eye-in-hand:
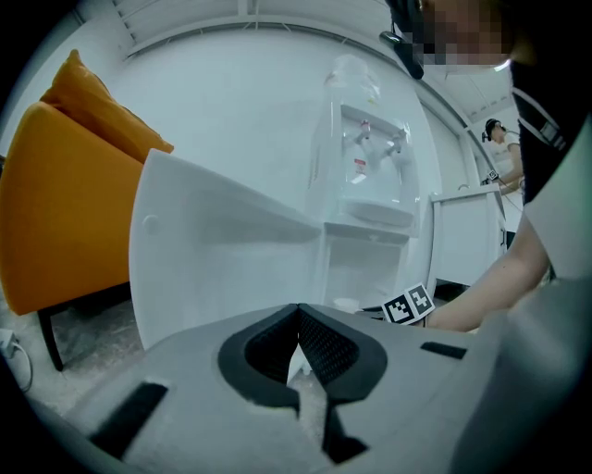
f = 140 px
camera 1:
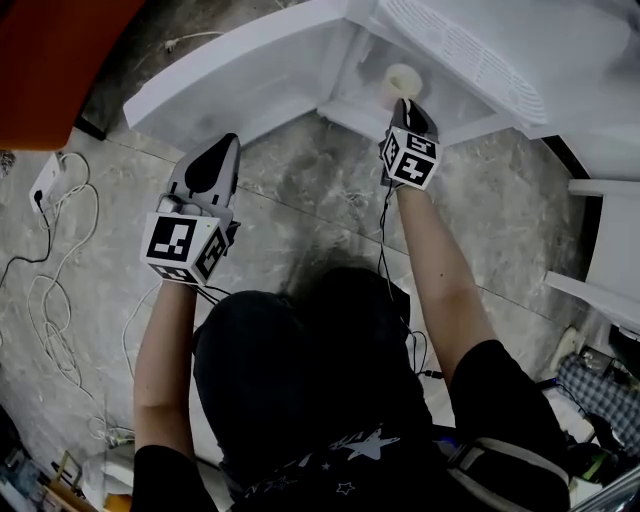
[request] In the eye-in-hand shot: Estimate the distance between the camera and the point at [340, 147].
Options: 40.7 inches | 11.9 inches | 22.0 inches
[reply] 11.9 inches
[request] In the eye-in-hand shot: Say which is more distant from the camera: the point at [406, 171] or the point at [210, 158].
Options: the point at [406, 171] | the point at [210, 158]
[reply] the point at [210, 158]
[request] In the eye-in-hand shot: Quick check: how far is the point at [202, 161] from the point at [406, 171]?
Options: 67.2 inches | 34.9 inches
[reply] 34.9 inches
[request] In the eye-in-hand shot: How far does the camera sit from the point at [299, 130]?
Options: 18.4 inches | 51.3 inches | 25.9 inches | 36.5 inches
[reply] 25.9 inches
